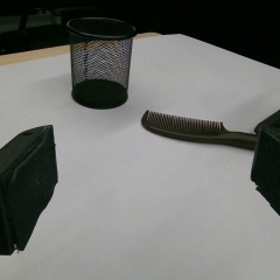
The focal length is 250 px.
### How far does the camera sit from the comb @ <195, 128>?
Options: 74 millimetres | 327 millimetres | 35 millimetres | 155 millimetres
327 millimetres

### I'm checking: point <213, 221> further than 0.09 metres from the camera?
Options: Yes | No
Yes

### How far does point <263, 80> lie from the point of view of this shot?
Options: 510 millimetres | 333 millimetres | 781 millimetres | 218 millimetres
510 millimetres

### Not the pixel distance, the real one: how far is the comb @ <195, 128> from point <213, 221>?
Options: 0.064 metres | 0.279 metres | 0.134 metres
0.134 metres

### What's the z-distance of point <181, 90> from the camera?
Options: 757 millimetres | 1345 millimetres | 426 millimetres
426 millimetres

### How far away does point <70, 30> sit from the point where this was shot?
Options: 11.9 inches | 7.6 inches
11.9 inches

